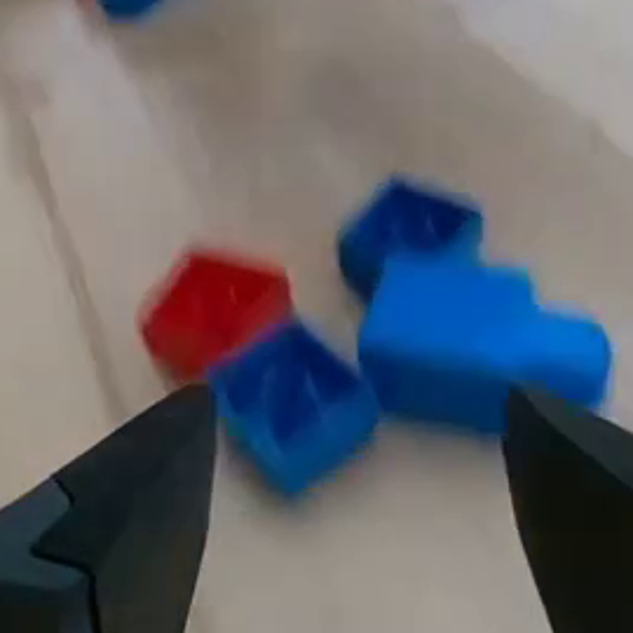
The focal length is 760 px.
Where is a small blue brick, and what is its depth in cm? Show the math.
Location: (294, 402)
Endpoints: (247, 348), (341, 465)
Size in the image = √((341 − 247)² + (465 − 348)²) = 150 px
True size ≈ 3.8 cm
Depth = focal length × true size / size in the image = 760 × 3.8 / 150 = 19.3 cm
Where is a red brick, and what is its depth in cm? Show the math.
Location: (216, 308)
Endpoints: (145, 347), (268, 265)
Size in the image = √((268 − 145)² + (347 − 265)²) = 148 px
True size ≈ 4.2 cm
Depth = focal length × true size / size in the image = 760 × 4.2 / 148 = 21.6 cm
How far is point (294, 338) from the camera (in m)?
0.198
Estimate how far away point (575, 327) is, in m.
0.185
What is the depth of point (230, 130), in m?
0.307
